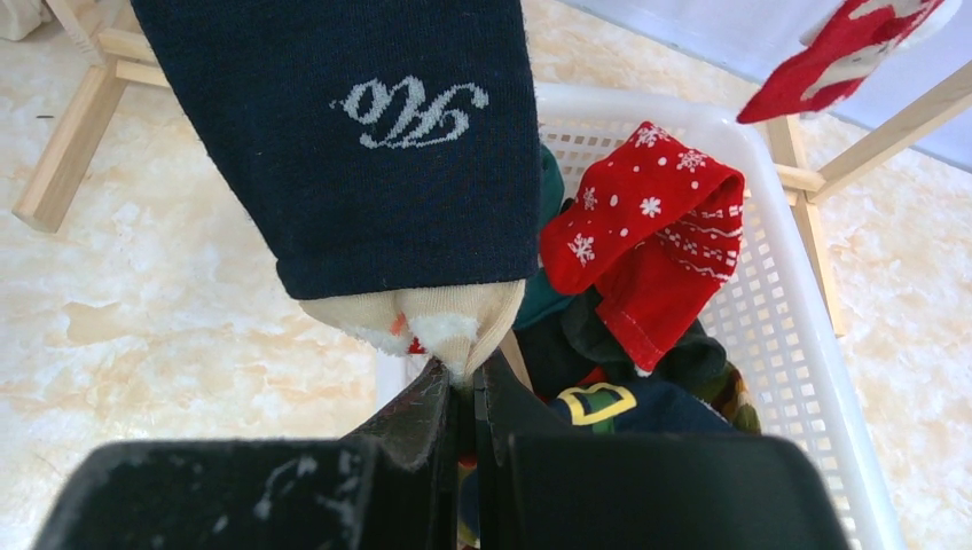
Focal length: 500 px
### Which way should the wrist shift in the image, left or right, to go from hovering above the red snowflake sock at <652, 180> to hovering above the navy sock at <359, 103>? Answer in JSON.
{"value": "left"}

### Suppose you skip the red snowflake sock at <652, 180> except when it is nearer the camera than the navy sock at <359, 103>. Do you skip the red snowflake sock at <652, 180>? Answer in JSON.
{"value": "yes"}

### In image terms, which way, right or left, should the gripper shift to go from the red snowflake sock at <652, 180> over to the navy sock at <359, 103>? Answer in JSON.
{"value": "left"}

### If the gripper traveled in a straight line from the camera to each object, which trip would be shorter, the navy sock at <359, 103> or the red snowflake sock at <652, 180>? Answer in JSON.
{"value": "the navy sock"}

